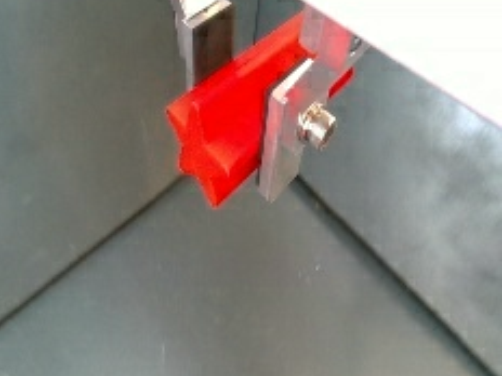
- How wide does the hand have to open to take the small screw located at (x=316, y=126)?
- I'd estimate 1.1 centimetres.
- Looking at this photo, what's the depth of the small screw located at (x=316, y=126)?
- Roughly 11.1 centimetres from the viewpoint.
